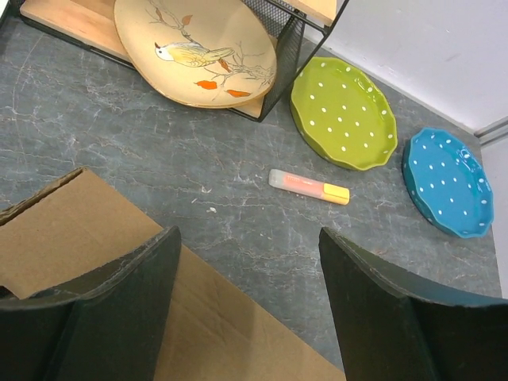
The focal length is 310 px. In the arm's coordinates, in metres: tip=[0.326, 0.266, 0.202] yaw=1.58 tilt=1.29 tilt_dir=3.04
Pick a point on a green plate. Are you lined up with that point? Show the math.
Green plate: pixel (343, 115)
Spot straight below the gripper: (178, 281)
Offset right in the picture: about 0.224 m
Offset up in the picture: about 0.256 m
Picture right, in the arm's axes = (cos(yaw), sin(yaw)) = (cos(1.58), sin(1.58)) = (-0.009, 1.000)
Picture up, in the arm's axes = (-sin(yaw), cos(yaw)) = (-1.000, -0.009)
Move = offset right * picture right + offset up * picture up = 0.224 * (-0.009, 1.000) + 0.256 * (-1.000, -0.009) = (-0.258, 0.222) m
New position = tip + move = (0.326, 0.266) + (-0.258, 0.222) = (0.068, 0.488) m
Distance to move = sqrt((-0.258)^2 + 0.222^2) = 0.340 m
Lined up (within 0.02 m)? 0.340 >= 0.02, so no
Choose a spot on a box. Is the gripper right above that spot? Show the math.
Box: pixel (221, 336)
Spot straight below the gripper: (178, 281)
Offset right in the picture: about -0.006 m, ignoring height (the point only appears right of the landing spot because of the viewpoint)
Offset up in the picture: about -0.045 m
Picture right, in the arm's axes = (cos(yaw), sin(yaw)) = (cos(1.58), sin(1.58)) = (-0.009, 1.000)
Picture up, in the arm's axes = (-sin(yaw), cos(yaw)) = (-1.000, -0.009)
Move = offset right * picture right + offset up * picture up = -0.006 * (-0.009, 1.000) + (-0.045) * (-1.000, -0.009) = (0.045, -0.006) m
New position = tip + move = (0.326, 0.266) + (0.045, -0.006) = (0.371, 0.260) m
Distance to move = sqrt(0.045^2 + (-0.006)^2) = 0.045 m
Lined up (within 0.02 m)? 0.045 >= 0.02, so no
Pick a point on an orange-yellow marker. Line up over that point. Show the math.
Orange-yellow marker: pixel (279, 178)
Spot straight below the gripper: (178, 281)
Offset right in the picture: about 0.109 m
Offset up in the picture: about 0.126 m
Picture right, in the arm's axes = (cos(yaw), sin(yaw)) = (cos(1.58), sin(1.58)) = (-0.009, 1.000)
Picture up, in the arm's axes = (-sin(yaw), cos(yaw)) = (-1.000, -0.009)
Move = offset right * picture right + offset up * picture up = 0.109 * (-0.009, 1.000) + 0.126 * (-1.000, -0.009) = (-0.127, 0.108) m
New position = tip + move = (0.326, 0.266) + (-0.127, 0.108) = (0.199, 0.374) m
Distance to move = sqrt((-0.127)^2 + 0.108^2) = 0.167 m
Lined up to begin with (within 0.02 m)? 0.167 >= 0.02, so no
